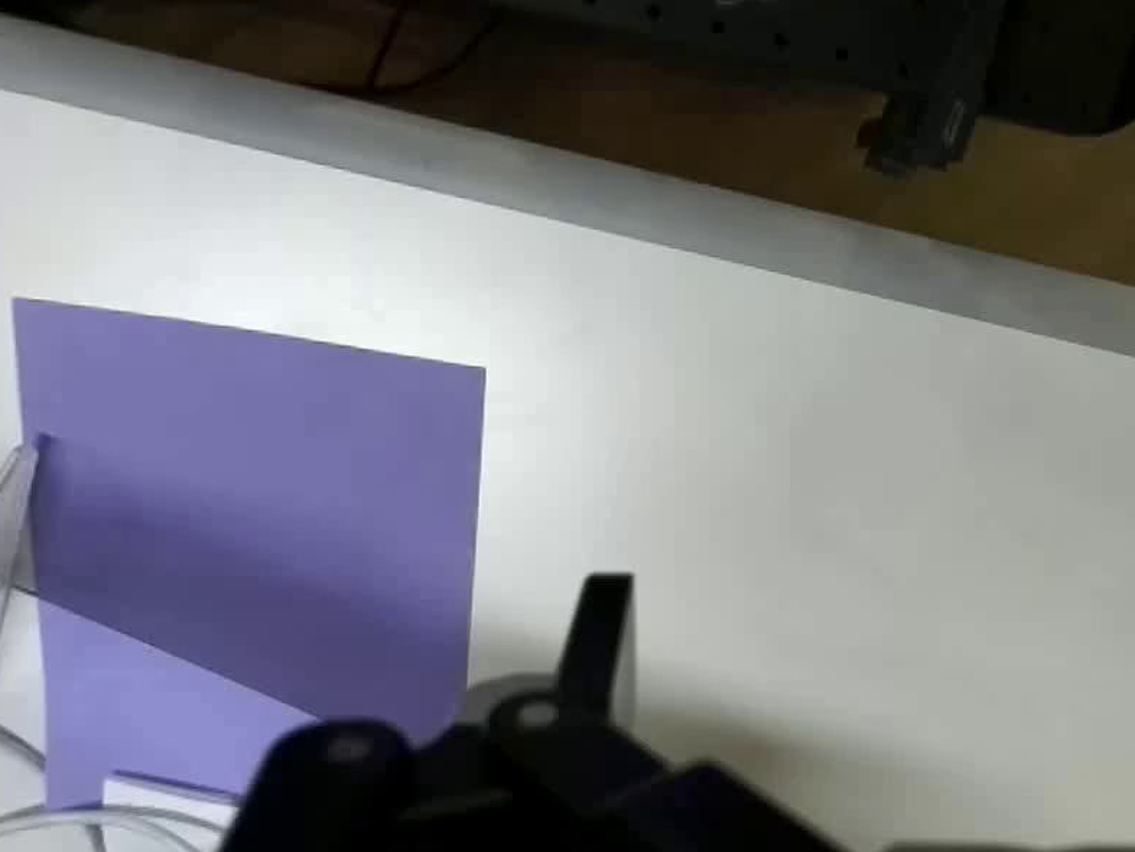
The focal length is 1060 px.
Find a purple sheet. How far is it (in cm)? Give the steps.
Pixel: (254, 490)
Opposite edges: (34, 553), (473, 520)
Span in pixels = sqrt((473 - 34)**2 + (553 - 520)**2) = 440 px
Real span ~ 26.3 cm
Depth = focal length * real span / span in pixels = 1060 * 26.3 / 440 = 63.4 cm
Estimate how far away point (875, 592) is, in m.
0.622
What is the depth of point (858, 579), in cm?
62.0
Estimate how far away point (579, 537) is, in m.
0.614
